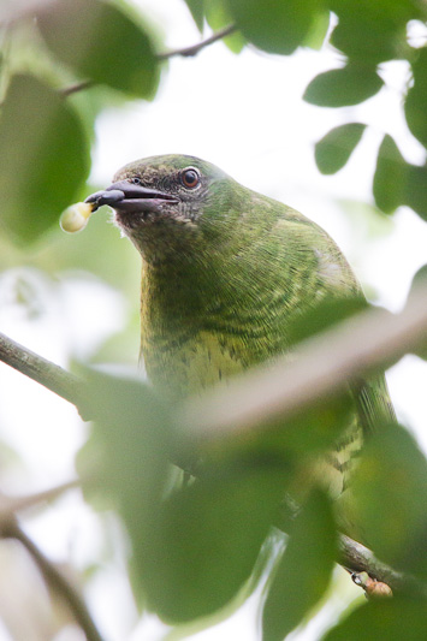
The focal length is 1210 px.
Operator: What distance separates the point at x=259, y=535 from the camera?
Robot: ~23.8 centimeters
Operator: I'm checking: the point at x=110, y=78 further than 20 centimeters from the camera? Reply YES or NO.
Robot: YES
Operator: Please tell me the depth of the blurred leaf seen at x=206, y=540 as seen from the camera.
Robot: ~23.6 centimeters
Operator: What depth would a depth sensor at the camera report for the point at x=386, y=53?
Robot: ~32.5 centimeters
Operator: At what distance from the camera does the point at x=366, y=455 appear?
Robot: ~24.2 centimeters
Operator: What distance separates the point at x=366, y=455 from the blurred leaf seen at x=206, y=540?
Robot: ~3.6 centimeters
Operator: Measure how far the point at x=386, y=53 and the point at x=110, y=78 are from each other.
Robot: ~8.4 centimeters
